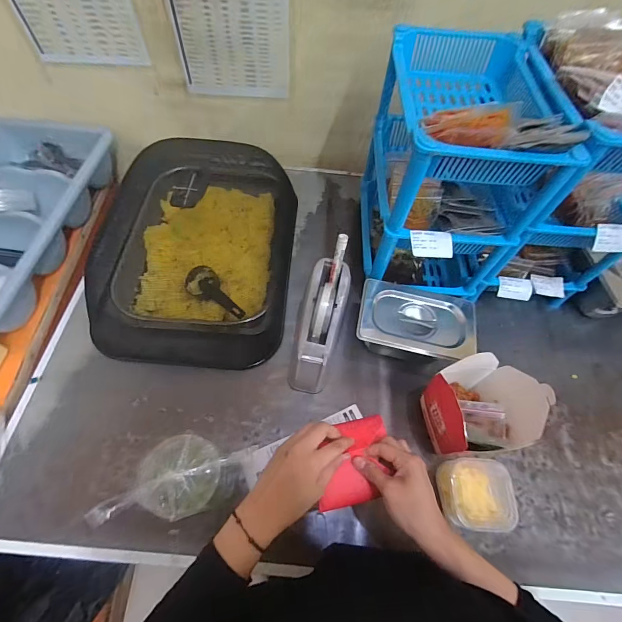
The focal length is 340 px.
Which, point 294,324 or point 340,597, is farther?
point 294,324

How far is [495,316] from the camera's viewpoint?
0.643 meters

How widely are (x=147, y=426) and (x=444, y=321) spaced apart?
47.7 cm

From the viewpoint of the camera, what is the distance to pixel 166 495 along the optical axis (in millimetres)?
380

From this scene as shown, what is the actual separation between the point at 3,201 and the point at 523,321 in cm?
101.4

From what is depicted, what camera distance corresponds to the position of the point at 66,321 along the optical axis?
586 millimetres

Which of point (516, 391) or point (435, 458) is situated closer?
point (516, 391)

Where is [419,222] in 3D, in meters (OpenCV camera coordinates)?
(0.167, -0.136, 0.522)

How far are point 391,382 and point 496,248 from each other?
0.866 ft

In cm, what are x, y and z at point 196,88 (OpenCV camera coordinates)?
(-23.2, -44.8, 68.8)

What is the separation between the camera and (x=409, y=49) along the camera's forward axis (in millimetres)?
507

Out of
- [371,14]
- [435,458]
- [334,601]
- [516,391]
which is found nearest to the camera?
[334,601]

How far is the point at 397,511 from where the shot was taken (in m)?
0.339

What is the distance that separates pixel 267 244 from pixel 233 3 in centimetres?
40.1

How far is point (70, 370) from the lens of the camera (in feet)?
1.810

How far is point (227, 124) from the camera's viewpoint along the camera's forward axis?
754 mm

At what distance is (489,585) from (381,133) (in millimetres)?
635

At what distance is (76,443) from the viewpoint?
495mm

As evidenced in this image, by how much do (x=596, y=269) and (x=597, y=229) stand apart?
11.8 cm

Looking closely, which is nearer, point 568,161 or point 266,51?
point 568,161

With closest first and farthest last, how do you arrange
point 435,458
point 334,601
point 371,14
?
point 334,601 < point 435,458 < point 371,14

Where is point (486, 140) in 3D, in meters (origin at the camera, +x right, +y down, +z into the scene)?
(0.188, -0.183, 0.366)

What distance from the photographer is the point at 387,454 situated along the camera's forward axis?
1.230 ft
